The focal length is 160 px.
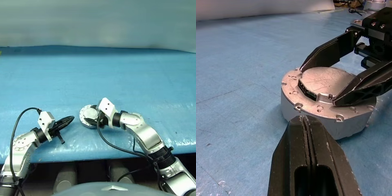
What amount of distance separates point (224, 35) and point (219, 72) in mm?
212

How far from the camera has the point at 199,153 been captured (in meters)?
0.128

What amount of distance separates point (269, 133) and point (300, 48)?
0.264 metres

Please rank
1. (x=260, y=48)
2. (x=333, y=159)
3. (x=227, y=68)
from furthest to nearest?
1. (x=260, y=48)
2. (x=227, y=68)
3. (x=333, y=159)

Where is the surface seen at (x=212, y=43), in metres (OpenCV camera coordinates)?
(-0.179, -0.122, 0.350)

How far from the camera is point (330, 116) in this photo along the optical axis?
13.0 cm

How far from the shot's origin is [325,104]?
0.467 ft

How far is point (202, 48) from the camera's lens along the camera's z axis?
0.321 meters

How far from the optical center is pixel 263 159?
0.130 m

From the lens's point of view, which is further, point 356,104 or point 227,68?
point 227,68

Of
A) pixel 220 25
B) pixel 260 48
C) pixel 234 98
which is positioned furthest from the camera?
pixel 220 25

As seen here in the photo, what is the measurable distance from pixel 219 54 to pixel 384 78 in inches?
11.19

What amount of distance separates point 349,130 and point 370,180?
40mm

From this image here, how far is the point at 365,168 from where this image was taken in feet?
0.432

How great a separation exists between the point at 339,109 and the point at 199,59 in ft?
0.835

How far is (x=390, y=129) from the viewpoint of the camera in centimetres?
17.2

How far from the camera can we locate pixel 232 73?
9.66 inches

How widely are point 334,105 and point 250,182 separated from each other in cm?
9.0

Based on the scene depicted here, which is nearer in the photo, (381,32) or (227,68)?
(381,32)

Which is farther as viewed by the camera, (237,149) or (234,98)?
(234,98)

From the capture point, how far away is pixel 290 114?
0.148 m

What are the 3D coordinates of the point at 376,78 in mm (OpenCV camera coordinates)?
(67, -15, 133)

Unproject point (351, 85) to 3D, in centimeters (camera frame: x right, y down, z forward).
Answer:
(4.7, -1.1, 13.5)
